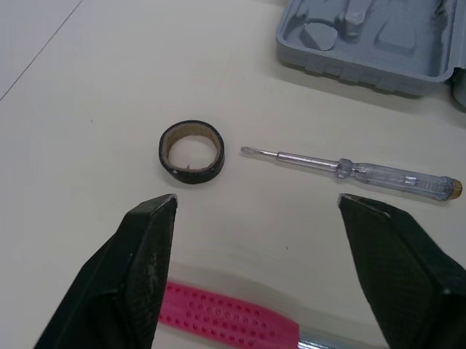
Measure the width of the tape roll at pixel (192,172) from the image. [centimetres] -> 4.2 centimetres
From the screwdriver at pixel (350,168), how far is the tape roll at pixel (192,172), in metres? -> 0.100 metres
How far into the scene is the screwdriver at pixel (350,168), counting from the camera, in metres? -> 0.183 metres
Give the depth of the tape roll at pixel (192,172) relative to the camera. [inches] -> 6.9 inches
